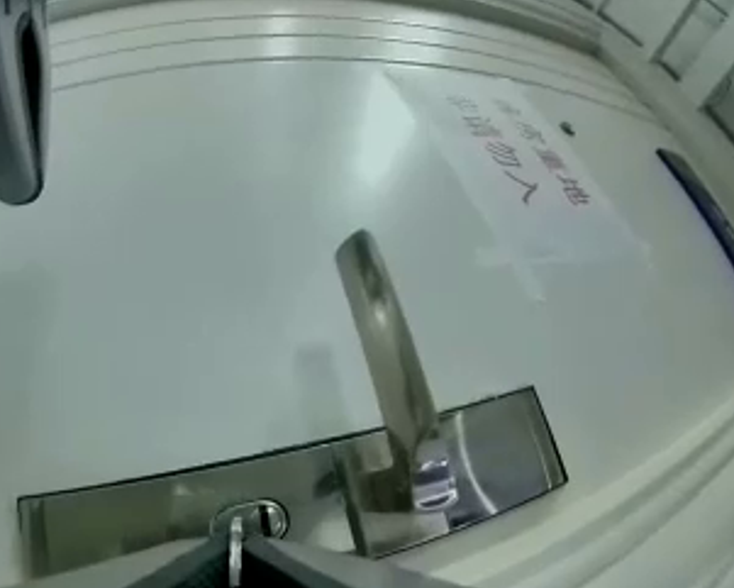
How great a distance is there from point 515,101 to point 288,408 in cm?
54.9

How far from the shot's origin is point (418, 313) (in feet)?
0.893

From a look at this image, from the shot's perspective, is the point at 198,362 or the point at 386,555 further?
the point at 198,362

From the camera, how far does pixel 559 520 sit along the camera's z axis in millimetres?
219

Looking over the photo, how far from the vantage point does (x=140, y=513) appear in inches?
5.58

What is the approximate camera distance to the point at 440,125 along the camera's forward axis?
0.426 meters

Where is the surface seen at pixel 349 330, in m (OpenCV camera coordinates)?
(-0.011, 0.024, 0.247)

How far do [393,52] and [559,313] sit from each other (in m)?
0.421

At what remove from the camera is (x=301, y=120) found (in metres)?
0.360

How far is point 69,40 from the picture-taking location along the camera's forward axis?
1.249 ft

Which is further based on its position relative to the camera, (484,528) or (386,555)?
(484,528)

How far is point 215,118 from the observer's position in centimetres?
33.2

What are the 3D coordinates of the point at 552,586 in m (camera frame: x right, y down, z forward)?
(0.132, 0.173, 0.194)

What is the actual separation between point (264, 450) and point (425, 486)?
92mm

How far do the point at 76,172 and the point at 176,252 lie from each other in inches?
5.49

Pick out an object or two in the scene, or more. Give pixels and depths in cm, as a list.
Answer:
- keyhole (264, 513): 16.4 cm

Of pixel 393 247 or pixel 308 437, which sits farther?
pixel 393 247

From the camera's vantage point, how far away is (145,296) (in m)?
0.213
